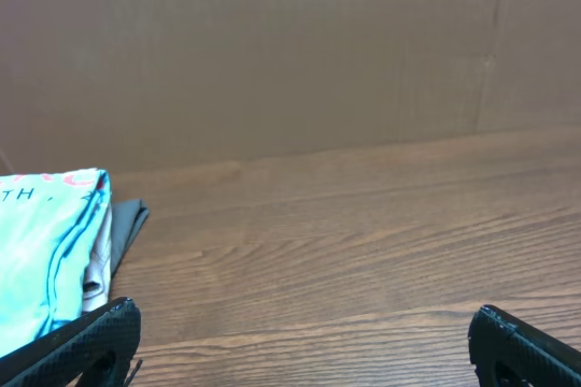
Please estimate the fingertips' distance from the dark fabric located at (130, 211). Round it.
Answer:
41 cm.
